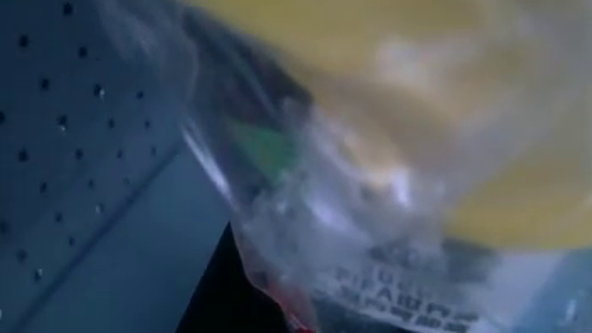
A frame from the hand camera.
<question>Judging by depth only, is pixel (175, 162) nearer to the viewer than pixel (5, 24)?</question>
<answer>no</answer>
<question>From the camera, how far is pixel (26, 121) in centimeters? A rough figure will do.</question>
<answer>26</answer>
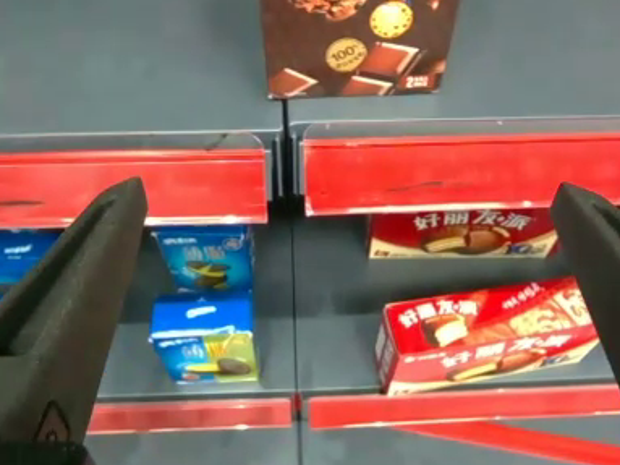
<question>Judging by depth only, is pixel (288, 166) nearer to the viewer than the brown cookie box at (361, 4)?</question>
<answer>no</answer>
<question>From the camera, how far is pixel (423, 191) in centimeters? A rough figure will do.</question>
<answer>29</answer>
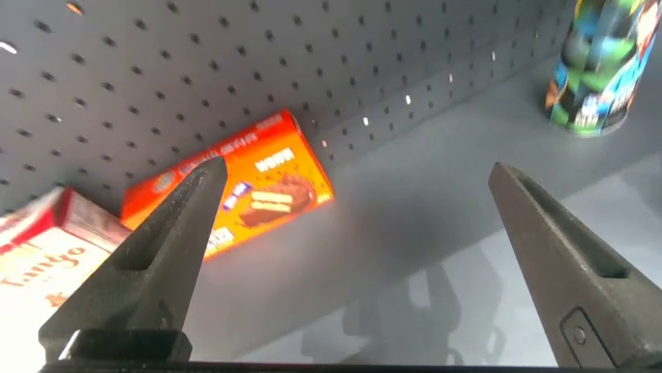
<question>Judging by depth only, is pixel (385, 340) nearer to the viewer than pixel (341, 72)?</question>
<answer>yes</answer>
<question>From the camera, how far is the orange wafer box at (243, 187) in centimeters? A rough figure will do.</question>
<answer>31</answer>
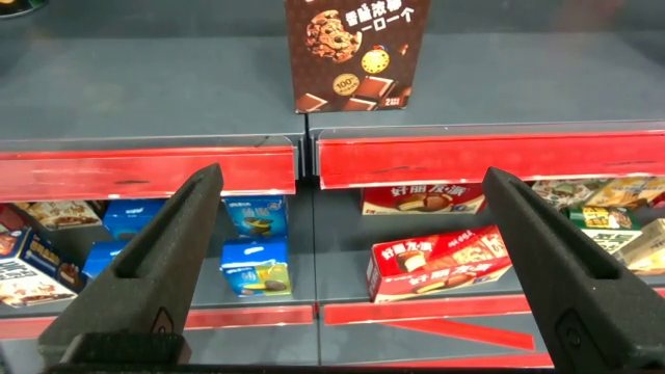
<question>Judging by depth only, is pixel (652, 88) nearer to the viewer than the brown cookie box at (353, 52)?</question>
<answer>no</answer>
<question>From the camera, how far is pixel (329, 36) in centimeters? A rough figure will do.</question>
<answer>23</answer>
